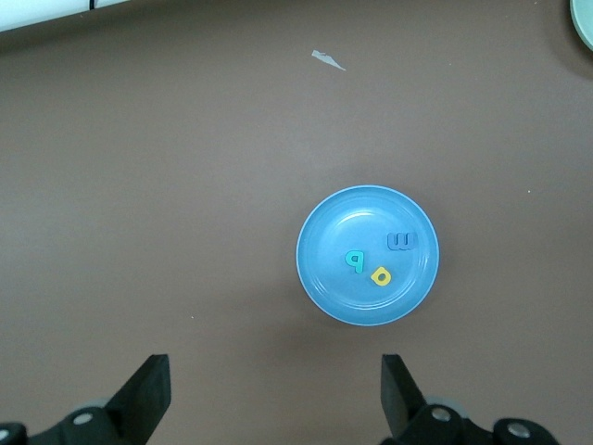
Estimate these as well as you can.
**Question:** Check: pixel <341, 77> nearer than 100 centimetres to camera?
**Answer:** yes

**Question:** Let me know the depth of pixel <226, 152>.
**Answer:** 52.9 centimetres

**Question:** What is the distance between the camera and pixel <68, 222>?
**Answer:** 55.0 centimetres

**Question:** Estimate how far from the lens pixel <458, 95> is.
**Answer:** 50.5 centimetres

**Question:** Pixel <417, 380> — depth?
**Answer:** 52.9 centimetres

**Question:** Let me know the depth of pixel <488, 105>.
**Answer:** 50.3 centimetres

